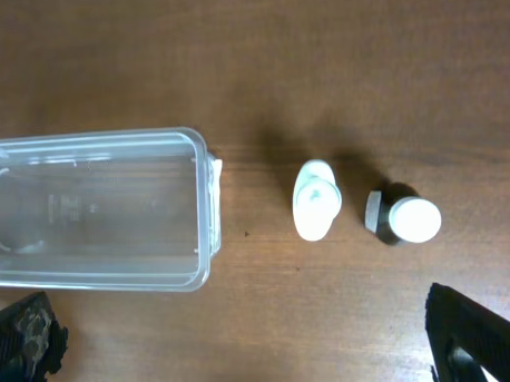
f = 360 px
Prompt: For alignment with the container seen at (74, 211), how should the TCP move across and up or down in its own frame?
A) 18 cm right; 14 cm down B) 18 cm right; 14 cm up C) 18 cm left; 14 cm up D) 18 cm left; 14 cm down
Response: D) 18 cm left; 14 cm down

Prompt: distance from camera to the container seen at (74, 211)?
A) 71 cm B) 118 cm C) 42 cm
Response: C) 42 cm

